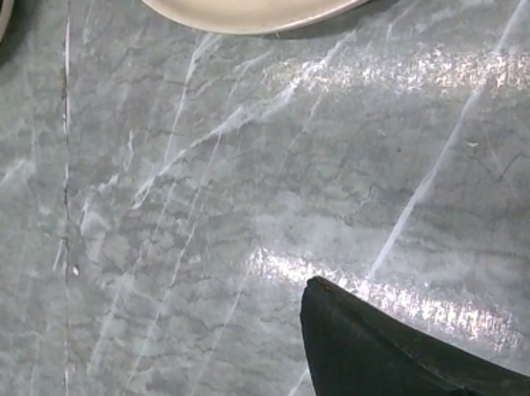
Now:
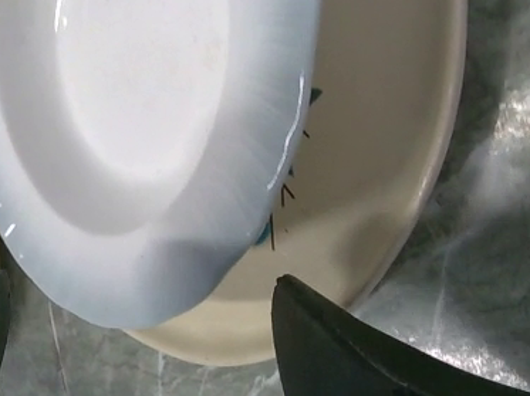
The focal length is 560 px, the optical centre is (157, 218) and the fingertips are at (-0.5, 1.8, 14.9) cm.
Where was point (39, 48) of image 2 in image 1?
out of view
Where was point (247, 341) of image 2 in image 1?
[317, 3]
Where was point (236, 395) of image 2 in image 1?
[273, 88]
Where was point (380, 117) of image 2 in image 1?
out of view
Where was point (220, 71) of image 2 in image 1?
out of view
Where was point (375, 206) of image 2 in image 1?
out of view
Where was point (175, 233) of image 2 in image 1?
out of view
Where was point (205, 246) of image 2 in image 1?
out of view
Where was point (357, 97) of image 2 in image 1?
out of view
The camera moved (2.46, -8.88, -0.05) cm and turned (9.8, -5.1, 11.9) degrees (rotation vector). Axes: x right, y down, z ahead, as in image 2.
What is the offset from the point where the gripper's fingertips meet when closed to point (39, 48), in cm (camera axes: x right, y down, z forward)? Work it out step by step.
Same point in image 1: out of view, so can't triangulate
Depth ≈ 22.4 cm
Right of the camera = (x - centre x) · depth / focal length = (39 - 157) · 22.4 / 560 = -4.7 cm
Down from the camera = (y - centre y) · depth / focal length = (48 - 218) · 22.4 / 560 = -6.8 cm
Offset = (right, down, depth) - fingertips = (-4.7, -6.8, 22.4) - (-0.5, 1.8, 14.9) = (-4.2, -8.6, 7.5) cm
Between the fingers? no
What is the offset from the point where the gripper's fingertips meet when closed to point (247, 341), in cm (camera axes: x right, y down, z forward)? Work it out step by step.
Same point in image 1: (317, 3)
Lens distortion: small
With the camera's turn undone = (317, 3) rotated by (-9.8, 5.1, -11.9) degrees = (325, 70)
Shift in y = 70 - 341 = -271 px
Pixels from centre = 70 - 218 = -148 px
Depth = (focal length · move down - pixels from centre · move ahead) / shift = (560 · (-8.88) - (-148) · (-0.05)) / (-271) = (-4972.8 - 7.4) / (-271) = -4980.2 / (-271) = 18.4 cm
Right of the camera = (x - centre x) · depth / focal length = (247 - 157) · 18.4 / 560 = 3.0 cm
Down from the camera = (y - centre y) · depth / focal length = (341 - 218) · 18.4 / 560 = 4.0 cm
Offset = (right, down, depth) - fingertips = (3.0, 4.0, 18.4) - (-0.5, 1.8, 14.9) = (3.5, 2.2, 3.5) cm
Between the fingers? no
